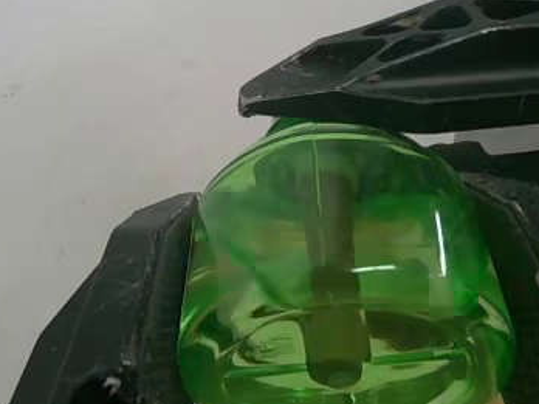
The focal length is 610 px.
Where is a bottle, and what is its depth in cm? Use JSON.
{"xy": [344, 314], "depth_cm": 7.5}
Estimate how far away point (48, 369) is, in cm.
6.4
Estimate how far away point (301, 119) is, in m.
0.093
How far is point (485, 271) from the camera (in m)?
0.080
